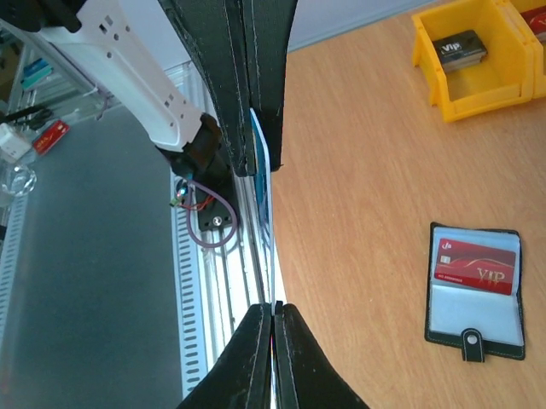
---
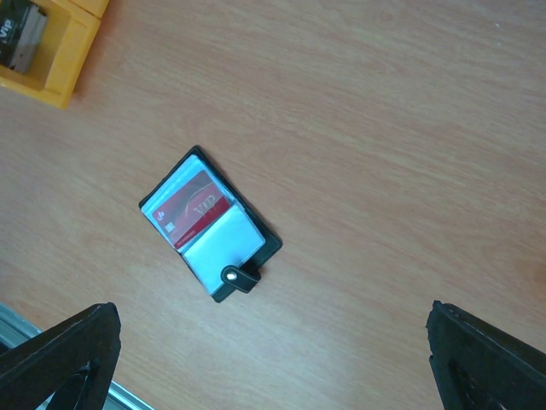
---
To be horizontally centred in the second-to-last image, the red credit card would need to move left.
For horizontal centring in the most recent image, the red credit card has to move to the right.
